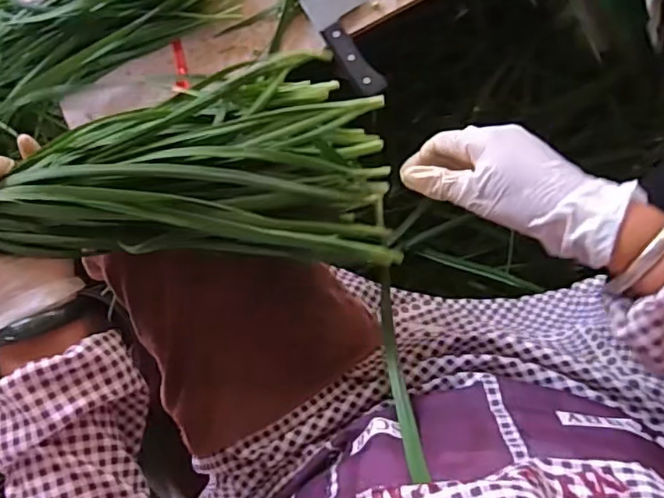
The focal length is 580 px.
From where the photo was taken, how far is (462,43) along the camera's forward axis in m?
0.747

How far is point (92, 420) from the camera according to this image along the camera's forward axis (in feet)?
1.308

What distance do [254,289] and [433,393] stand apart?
16.6cm

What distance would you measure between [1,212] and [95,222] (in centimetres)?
6.4

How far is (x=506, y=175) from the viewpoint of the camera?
1.318ft

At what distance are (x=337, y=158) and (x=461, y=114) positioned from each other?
31.6 cm

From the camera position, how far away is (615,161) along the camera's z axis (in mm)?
814

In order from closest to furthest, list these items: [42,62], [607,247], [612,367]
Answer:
[607,247] < [612,367] < [42,62]

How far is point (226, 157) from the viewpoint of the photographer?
42.6cm

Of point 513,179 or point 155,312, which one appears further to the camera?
point 155,312

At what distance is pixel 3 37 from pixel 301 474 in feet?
1.969

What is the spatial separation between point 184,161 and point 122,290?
136mm

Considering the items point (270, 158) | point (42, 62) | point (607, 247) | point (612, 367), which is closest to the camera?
point (607, 247)

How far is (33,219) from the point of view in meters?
0.388

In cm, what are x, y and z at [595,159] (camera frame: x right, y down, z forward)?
(34.5, -12.2, 81.2)

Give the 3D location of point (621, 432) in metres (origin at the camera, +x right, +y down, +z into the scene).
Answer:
(0.185, 0.118, 0.413)

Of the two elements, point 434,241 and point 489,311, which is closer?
point 489,311

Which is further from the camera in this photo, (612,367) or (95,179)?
(612,367)

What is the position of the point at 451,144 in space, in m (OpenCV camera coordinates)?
(0.087, -0.079, 0.440)

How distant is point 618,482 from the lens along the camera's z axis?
0.318 meters

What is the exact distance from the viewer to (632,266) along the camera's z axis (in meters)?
0.388

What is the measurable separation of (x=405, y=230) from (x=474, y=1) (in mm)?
294

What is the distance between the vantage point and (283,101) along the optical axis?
483 millimetres
